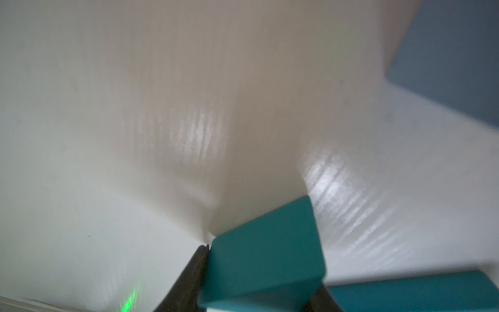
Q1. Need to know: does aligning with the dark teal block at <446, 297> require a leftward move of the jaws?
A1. no

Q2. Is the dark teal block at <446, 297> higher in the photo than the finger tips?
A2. no

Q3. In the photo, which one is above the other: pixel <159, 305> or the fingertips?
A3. the fingertips

